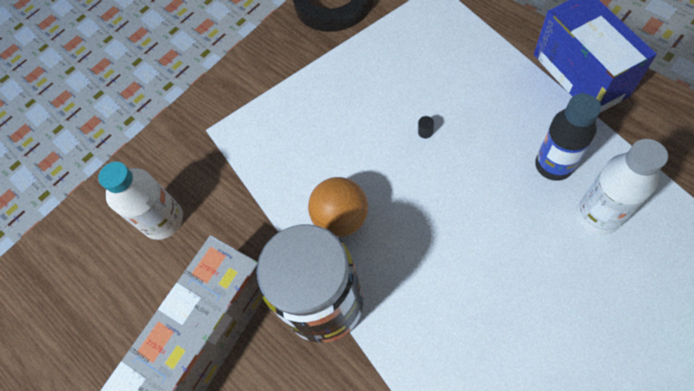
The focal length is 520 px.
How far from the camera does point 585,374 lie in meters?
0.51

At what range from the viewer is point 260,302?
1.893 ft

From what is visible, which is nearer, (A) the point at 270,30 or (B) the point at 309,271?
(B) the point at 309,271

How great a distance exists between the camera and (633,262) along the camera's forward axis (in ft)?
1.82

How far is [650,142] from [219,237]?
1.498 ft

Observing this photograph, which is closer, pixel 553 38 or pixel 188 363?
pixel 188 363

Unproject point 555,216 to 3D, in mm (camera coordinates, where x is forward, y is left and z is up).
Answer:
(584, -233, -24)

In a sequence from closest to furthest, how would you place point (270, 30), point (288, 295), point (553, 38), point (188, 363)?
point (288, 295) → point (188, 363) → point (553, 38) → point (270, 30)

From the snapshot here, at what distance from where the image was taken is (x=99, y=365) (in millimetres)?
570

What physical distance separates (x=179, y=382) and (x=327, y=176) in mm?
281

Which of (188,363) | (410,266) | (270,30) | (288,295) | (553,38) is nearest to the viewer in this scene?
(288,295)

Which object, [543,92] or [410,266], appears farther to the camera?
[543,92]

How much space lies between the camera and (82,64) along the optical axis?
1979 millimetres

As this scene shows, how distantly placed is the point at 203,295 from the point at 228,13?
1.72 metres

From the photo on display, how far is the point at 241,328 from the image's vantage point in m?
0.56

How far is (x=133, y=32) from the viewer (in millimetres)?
2019

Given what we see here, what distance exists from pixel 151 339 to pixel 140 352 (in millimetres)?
15

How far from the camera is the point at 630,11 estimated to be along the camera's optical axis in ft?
5.92

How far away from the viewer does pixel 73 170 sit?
1776 mm

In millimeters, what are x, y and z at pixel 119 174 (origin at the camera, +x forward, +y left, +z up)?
(531, 230, 22)

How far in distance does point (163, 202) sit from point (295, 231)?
0.653 ft

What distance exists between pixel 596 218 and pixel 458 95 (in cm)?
22.7

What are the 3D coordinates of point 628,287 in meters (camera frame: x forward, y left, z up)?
(0.544, -0.292, -0.095)
